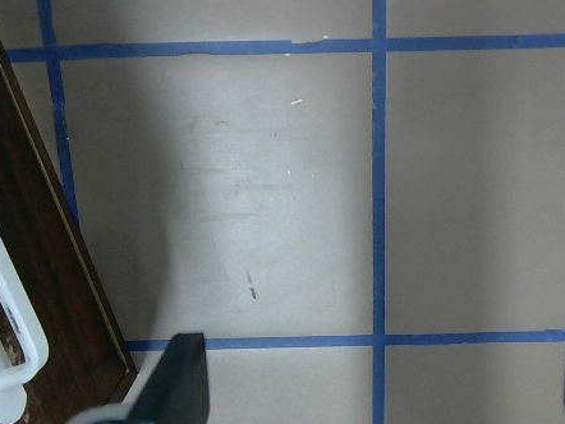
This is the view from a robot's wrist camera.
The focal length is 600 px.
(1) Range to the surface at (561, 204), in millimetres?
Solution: 442mm
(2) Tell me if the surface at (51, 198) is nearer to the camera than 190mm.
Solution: no
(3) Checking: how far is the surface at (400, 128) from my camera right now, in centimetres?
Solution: 43.8cm
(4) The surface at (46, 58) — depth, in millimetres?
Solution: 447mm
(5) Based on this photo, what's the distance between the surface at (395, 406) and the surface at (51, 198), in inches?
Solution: 12.6in
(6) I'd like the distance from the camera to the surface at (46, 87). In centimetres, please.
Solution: 45.2cm
